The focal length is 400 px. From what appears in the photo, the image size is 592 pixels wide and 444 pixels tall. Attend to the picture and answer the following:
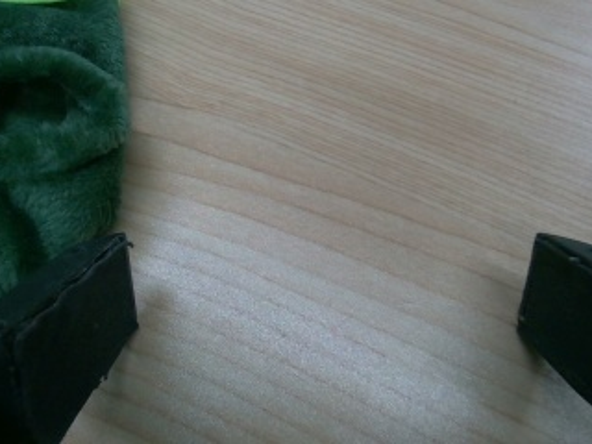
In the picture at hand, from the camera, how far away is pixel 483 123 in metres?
0.12

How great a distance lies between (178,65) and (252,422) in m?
0.11

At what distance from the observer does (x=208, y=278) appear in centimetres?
10.0

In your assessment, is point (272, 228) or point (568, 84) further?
point (568, 84)

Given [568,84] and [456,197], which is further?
[568,84]

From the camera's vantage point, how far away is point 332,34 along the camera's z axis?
0.14 m

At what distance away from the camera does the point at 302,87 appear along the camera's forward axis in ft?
0.42

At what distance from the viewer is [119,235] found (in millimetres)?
78

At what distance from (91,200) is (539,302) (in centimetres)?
10.2

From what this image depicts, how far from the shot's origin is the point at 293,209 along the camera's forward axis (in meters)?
0.11

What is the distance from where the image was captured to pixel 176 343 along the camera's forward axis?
93 mm

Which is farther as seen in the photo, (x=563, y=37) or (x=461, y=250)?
(x=563, y=37)

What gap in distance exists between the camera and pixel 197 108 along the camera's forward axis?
4.92 inches

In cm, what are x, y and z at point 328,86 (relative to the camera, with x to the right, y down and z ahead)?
(1.0, -4.4, 13.0)

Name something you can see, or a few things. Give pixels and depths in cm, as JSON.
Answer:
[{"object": "garment", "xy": [2, 139], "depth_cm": 9.5}]

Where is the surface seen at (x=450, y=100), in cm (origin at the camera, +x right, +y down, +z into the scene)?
(4.9, -3.9, 12.8)

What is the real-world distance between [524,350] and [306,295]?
0.172ft

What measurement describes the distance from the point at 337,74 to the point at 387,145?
3.2 cm
